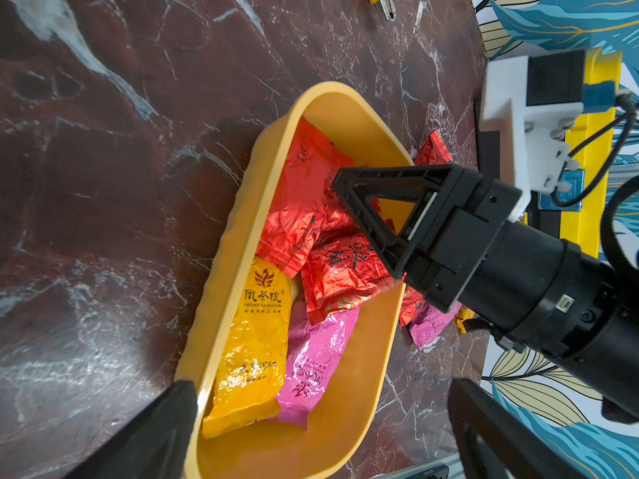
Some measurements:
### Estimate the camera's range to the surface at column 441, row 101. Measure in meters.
It's 0.405 m away.

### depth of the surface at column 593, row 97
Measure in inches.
I'd say 5.7 in.

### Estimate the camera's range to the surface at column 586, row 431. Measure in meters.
It's 0.579 m away.

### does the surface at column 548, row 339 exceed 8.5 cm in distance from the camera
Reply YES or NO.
YES.

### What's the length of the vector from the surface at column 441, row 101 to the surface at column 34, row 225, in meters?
Estimated: 0.465 m.

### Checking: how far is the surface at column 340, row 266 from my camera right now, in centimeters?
That's 20.4 cm.

